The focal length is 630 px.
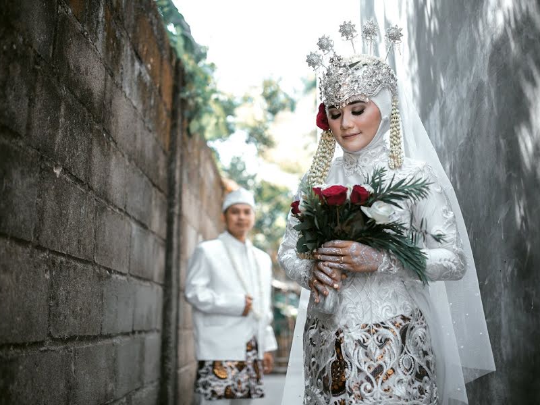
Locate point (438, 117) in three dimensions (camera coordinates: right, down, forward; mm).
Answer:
(1088, -547, 4080)

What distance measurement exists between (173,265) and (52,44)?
3431 mm

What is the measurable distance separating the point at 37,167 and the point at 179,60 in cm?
394

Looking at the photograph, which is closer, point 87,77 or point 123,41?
point 87,77

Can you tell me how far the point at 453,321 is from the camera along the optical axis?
277 centimetres

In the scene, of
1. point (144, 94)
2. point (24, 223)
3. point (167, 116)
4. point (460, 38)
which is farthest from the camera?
point (167, 116)

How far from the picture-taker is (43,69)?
254 cm

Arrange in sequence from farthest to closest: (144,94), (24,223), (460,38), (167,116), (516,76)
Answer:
1. (167,116)
2. (144,94)
3. (460,38)
4. (516,76)
5. (24,223)

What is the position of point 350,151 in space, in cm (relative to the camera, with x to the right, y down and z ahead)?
(37, -23, 289)

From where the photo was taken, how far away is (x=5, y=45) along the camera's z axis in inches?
85.7

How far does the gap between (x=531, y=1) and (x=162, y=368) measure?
4.28 metres

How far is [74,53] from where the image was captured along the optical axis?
9.65 ft

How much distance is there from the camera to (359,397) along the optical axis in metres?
2.36

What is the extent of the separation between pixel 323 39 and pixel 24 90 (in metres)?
1.43

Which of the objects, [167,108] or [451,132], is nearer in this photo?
[451,132]

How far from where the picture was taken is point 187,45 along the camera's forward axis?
241 inches

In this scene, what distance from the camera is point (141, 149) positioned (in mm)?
4517

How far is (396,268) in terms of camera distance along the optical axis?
8.12 ft

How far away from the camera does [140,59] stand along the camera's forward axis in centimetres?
446

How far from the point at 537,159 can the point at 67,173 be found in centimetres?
200

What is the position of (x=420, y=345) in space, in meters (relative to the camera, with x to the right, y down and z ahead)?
(0.59, 0.56, 2.47)

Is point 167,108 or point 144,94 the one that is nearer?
point 144,94

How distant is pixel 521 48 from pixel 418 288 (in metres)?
1.13
